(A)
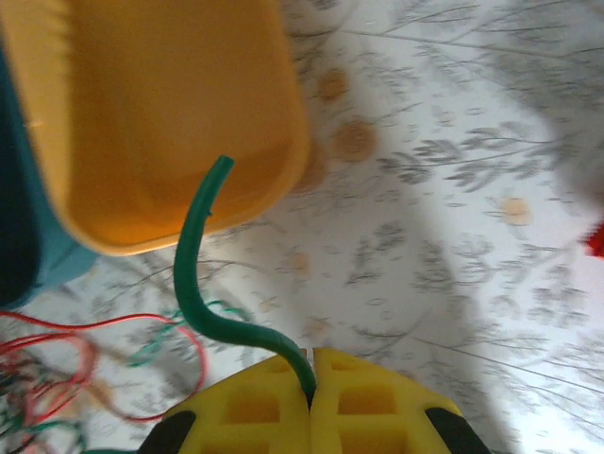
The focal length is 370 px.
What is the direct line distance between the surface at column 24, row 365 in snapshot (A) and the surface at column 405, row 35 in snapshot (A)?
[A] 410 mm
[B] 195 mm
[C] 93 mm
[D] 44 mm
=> A
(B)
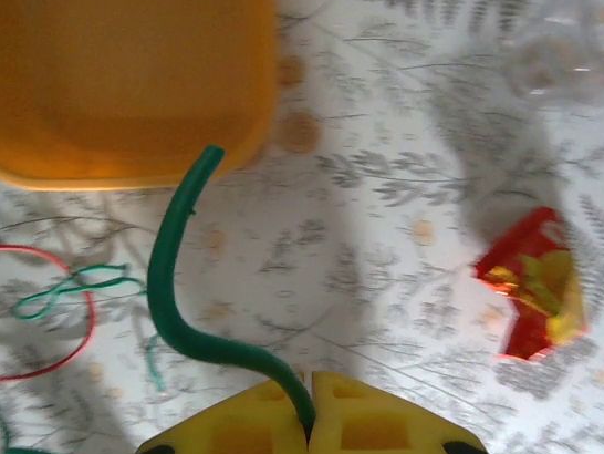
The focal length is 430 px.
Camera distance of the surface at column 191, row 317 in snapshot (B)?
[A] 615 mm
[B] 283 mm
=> B
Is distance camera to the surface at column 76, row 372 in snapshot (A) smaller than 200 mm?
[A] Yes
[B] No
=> B
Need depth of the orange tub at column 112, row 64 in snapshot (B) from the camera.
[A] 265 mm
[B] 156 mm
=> A
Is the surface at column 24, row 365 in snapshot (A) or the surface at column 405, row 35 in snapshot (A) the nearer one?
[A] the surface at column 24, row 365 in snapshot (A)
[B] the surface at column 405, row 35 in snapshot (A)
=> B
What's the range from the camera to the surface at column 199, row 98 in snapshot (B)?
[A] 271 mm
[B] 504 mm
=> A
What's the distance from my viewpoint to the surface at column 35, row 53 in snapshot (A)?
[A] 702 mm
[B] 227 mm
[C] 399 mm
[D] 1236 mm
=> B
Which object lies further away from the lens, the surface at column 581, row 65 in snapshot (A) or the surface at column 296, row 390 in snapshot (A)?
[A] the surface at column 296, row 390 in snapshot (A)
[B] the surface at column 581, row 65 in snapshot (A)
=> B
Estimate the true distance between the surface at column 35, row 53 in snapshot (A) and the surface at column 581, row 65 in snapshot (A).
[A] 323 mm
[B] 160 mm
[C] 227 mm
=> A
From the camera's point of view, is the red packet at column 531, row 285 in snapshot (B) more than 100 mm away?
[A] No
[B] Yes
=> B
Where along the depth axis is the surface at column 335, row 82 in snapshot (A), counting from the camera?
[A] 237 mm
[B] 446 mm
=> A
